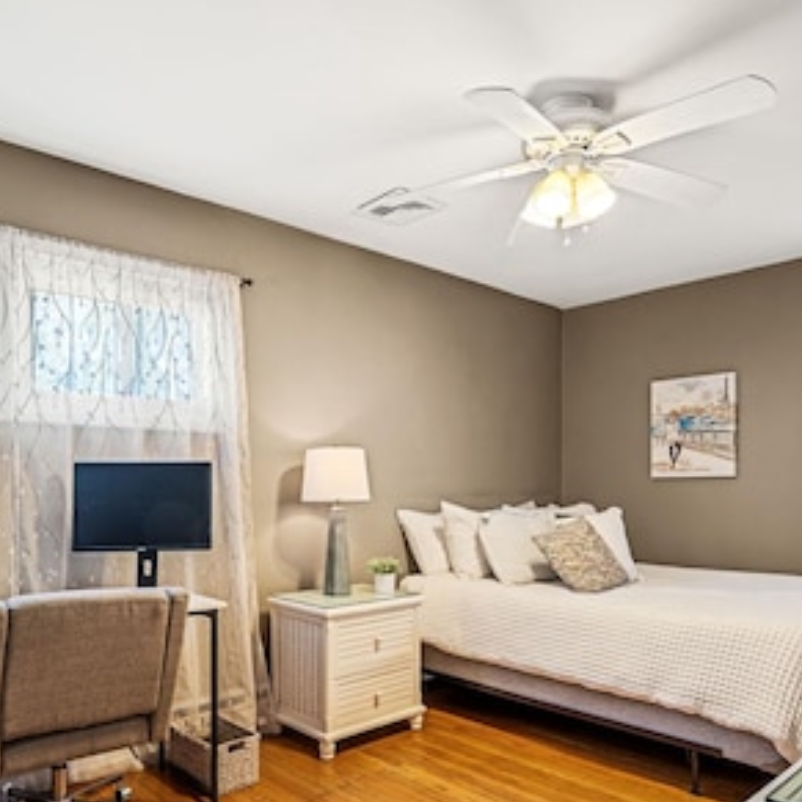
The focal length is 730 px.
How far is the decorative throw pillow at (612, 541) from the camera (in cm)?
385.9
